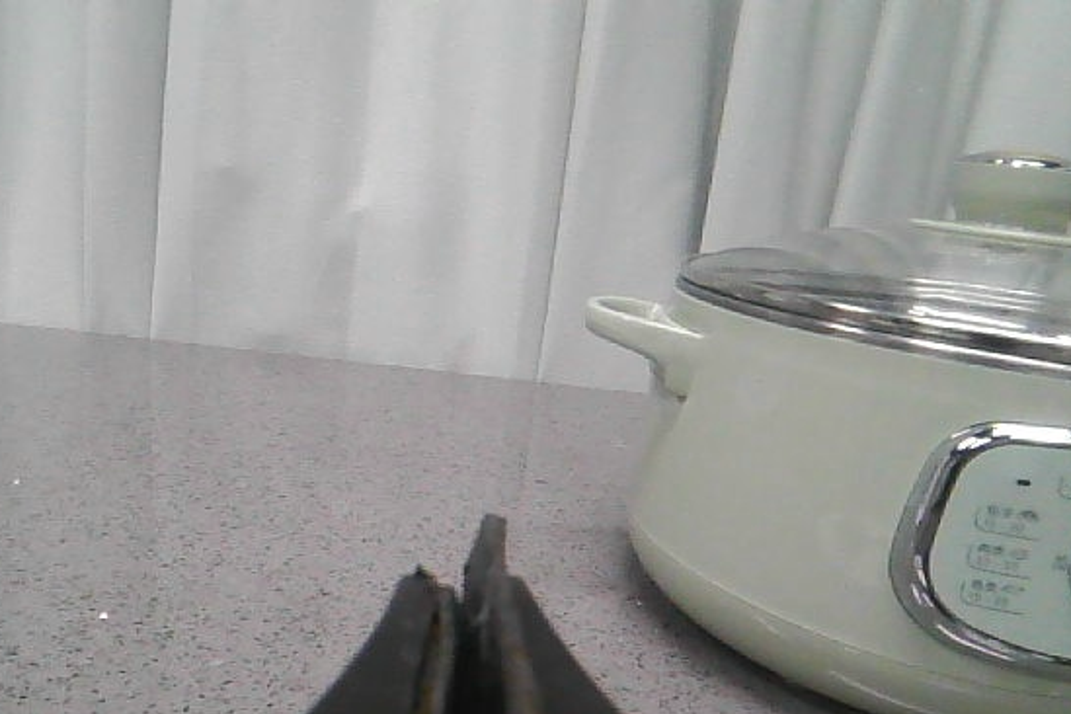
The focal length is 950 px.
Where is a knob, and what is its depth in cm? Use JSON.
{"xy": [1017, 186], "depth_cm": 35.6}
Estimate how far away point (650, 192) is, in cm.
75.5
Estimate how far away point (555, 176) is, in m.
0.75
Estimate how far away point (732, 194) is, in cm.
74.7
